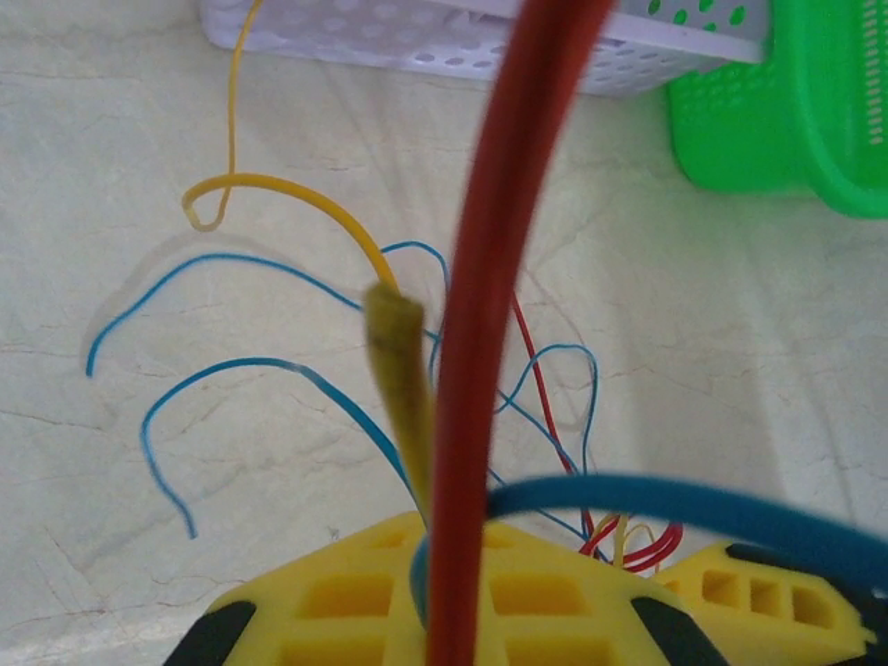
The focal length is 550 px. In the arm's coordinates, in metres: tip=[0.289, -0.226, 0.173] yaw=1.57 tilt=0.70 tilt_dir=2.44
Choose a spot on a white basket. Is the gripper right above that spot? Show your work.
White basket: pixel (655, 40)
Where the gripper would land: (263, 439)
Gap right in the picture ~ 0.134 m
Gap up in the picture ~ 0.160 m
Picture right, in the arm's axes = (cos(yaw), sin(yaw)) = (cos(1.57), sin(1.57)) = (0.001, 1.000)
Picture up, in the arm's axes = (-sin(yaw), cos(yaw)) = (-1.000, 0.001)
Move = gap right * picture right + gap up * picture up = 0.134 * (0.001, 1.000) + 0.160 * (-1.000, 0.001) = (-0.160, 0.134) m
Goal = tip + move = (0.289, -0.226) + (-0.160, 0.134) = (0.129, -0.092) m
Length of the move = sqrt((-0.160)**2 + 0.134**2) = 0.209 m
Lined up (within 0.02 m)? 0.209 >= 0.02, so no
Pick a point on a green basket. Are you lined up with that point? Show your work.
Green basket: pixel (787, 124)
Where the gripper would land: (263, 439)
Gap right in the picture ~ 0.207 m
Gap up in the picture ~ 0.137 m
Picture right, in the arm's axes = (cos(yaw), sin(yaw)) = (cos(1.57), sin(1.57)) = (0.001, 1.000)
Picture up, in the arm's axes = (-sin(yaw), cos(yaw)) = (-1.000, 0.001)
Move = gap right * picture right + gap up * picture up = 0.207 * (0.001, 1.000) + 0.137 * (-1.000, 0.001) = (-0.137, 0.207) m
Goal = tip + move = (0.289, -0.226) + (-0.137, 0.207) = (0.152, -0.019) m
Length of the move = sqrt((-0.137)**2 + 0.207**2) = 0.248 m
Lined up (within 0.02 m)? 0.248 >= 0.02, so no
